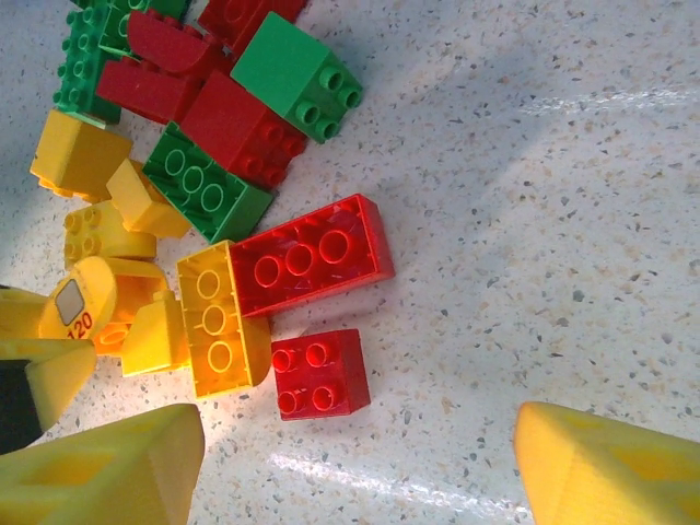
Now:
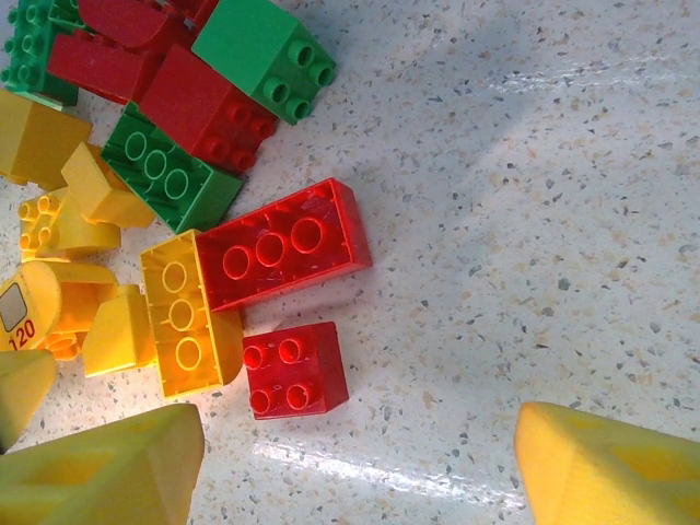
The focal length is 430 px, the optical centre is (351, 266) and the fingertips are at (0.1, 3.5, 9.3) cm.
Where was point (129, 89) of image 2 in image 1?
[171, 110]
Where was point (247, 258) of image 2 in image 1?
[277, 267]
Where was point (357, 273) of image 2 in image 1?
[380, 283]
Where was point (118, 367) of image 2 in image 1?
[153, 368]
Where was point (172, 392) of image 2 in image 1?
[204, 392]
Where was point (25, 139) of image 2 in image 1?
[73, 155]
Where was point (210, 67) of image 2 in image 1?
[247, 91]
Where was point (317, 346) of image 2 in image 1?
[342, 351]
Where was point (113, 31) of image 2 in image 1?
[157, 57]
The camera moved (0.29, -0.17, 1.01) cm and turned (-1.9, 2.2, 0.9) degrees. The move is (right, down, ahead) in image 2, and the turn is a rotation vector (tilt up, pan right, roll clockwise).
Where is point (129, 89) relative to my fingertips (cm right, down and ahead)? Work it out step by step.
In image 1: (171, 110)
Lens distortion: small, but there's too little parallax to triangulate reliably
Estimated depth ~ 18.0 cm
Right of the camera = (x - centre x) * depth / focal length = (129 - 351) * 18.0 / 430 = -9.3 cm
Down from the camera = (y - centre y) * depth / focal length = (89 - 266) * 18.0 / 430 = -7.4 cm
From the fingertips = (right, down, depth) - fingertips = (-9.3, -7.4, 18.0) - (0.1, 3.5, 9.3) = (-9.4, -10.9, 8.7) cm
Between the fingers? no
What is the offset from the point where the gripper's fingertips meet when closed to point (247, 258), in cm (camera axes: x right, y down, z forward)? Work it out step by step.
In image 1: (277, 267)
Lens distortion: small
Without the rotation = (277, 267) rotated by (1.9, -2.2, -0.9) degrees = (260, 254)
Parallax in x = 260 - 247 = 13 px
Pixels from centre = 260 - 351 = -91 px
Depth = (focal length * move right - pixels from centre * move ahead) / parallax = (430 * 0.29 - (-91) * 1.01) / 13 = (124.7 - (-91.91)) / 13 = 216.61 / 13 = 16.7 cm
Right of the camera = (x - centre x) * depth / focal length = (247 - 351) * 16.7 / 430 = -4.0 cm
Down from the camera = (y - centre y) * depth / focal length = (258 - 266) * 16.7 / 430 = -0.3 cm
From the fingertips = (right, down, depth) - fingertips = (-4.0, -0.3, 16.7) - (0.1, 3.5, 9.3) = (-4.1, -3.8, 7.4) cm
Between the fingers? no
